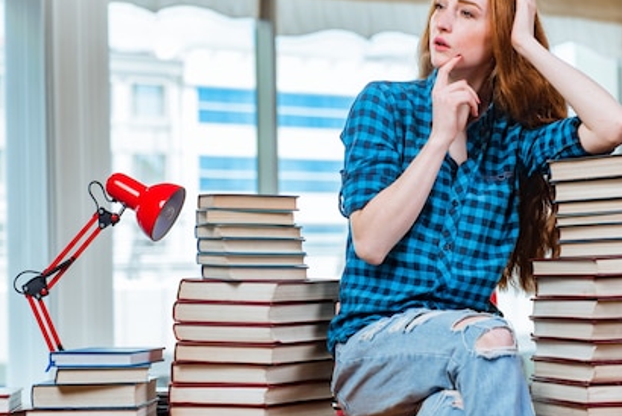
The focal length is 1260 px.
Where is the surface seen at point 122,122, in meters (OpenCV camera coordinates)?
(-0.73, -0.33, 4.90)

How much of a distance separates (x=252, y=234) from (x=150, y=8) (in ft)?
8.92

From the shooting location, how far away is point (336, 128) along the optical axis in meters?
5.60

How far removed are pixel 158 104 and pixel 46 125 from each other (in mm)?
766

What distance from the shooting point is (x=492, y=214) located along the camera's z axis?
2.26m

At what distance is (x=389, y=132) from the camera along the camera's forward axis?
2269 mm

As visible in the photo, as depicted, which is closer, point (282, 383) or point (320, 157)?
point (282, 383)

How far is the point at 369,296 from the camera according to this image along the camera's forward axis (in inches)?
87.1

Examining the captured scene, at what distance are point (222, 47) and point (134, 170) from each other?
2.23 feet

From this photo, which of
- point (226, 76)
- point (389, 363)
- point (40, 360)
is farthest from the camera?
point (226, 76)

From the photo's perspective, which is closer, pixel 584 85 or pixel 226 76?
pixel 584 85

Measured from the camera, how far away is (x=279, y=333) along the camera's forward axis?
2.28m

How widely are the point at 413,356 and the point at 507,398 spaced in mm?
205

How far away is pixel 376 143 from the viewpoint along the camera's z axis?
2248mm

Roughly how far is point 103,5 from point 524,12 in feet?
7.93

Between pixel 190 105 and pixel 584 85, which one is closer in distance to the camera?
pixel 584 85

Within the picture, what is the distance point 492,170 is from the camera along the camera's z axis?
2.31 m

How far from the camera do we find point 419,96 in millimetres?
2317

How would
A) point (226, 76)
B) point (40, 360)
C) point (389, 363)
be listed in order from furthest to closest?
point (226, 76), point (40, 360), point (389, 363)

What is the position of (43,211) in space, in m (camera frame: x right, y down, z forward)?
(-0.91, 0.01, 4.30)

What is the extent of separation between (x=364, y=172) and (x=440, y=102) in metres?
0.18

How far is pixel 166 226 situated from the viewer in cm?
254

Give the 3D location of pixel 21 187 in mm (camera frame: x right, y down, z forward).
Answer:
(-1005, -71, 4410)
